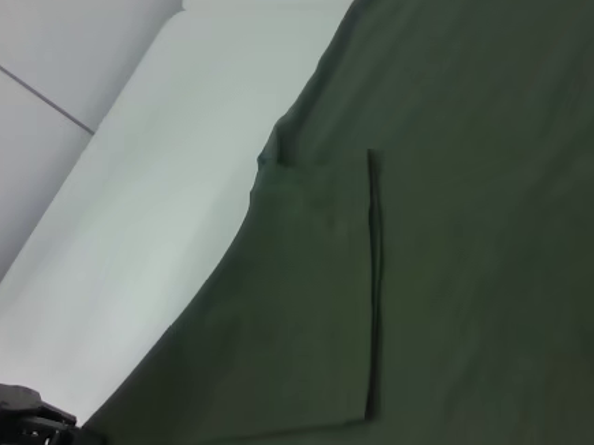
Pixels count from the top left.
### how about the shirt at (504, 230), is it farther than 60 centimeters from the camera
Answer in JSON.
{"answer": false}

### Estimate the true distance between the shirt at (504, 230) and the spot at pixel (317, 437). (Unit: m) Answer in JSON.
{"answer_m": 0.15}

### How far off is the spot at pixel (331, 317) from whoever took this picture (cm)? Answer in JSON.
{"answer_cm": 48}

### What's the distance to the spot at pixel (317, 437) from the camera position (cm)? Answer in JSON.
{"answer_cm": 45}

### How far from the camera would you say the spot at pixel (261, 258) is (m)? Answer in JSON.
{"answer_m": 0.55}

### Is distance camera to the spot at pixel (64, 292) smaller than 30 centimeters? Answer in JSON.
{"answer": false}

